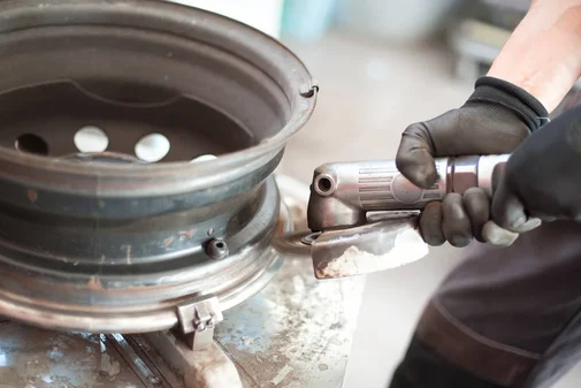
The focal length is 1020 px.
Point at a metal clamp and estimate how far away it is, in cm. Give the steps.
Position in the image: (199, 320)
Opposite edges: (190, 348), (208, 295)
Apparent size = √((208 - 190)² + (348 - 295)²) = 56 px
Real size ≈ 4.9 cm
Distance = focal length × real size / apparent size = 1020 × 4.9 / 56 = 89.2 cm
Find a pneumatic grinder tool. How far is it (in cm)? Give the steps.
Position in the image: (377, 212)
Opposite edges: (281, 251), (509, 157)
Apparent size = √((509 - 281)² + (251 - 157)²) = 247 px
Real size ≈ 22.5 cm
Distance = focal length × real size / apparent size = 1020 × 22.5 / 247 = 92.9 cm
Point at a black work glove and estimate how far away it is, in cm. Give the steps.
Position in the image: (467, 137)
Opposite edges: (425, 240), (505, 82)
Apparent size = √((505 - 425)² + (240 - 82)²) = 177 px
Real size ≈ 16.8 cm
Distance = focal length × real size / apparent size = 1020 × 16.8 / 177 = 96.8 cm
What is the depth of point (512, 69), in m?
1.050
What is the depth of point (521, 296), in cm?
121.7
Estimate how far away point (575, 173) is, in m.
0.825
